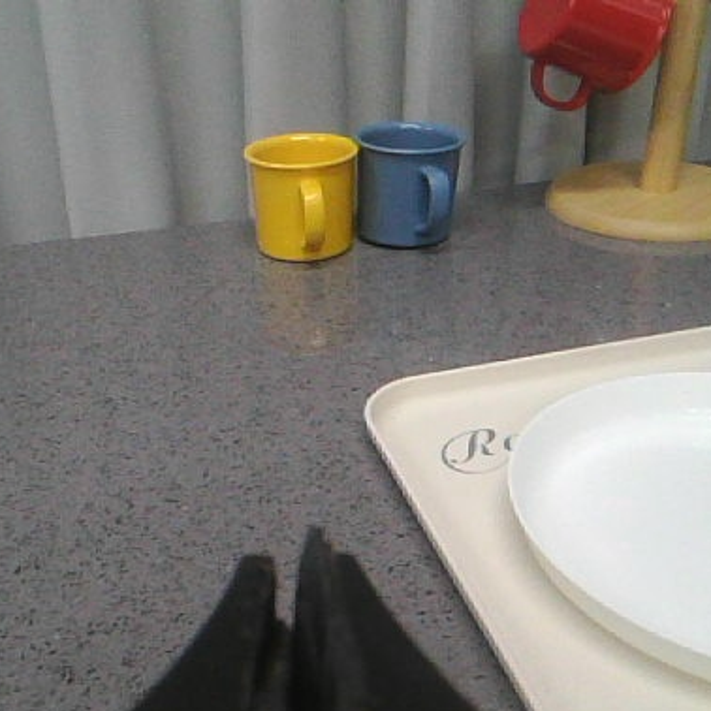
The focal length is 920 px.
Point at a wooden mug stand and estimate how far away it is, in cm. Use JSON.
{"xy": [663, 198], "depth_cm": 65.8}
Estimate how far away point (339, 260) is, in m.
0.617
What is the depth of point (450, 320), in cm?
53.1
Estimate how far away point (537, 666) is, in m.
0.302
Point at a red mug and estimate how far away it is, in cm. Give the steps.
Location: (595, 38)
Endpoints: (527, 55), (655, 55)
Apparent size = 655 - 527 = 128 px
Real size ≈ 7.7 cm
Distance = focal length * real size / apparent size = 920 * 7.7 / 128 = 55.3 cm
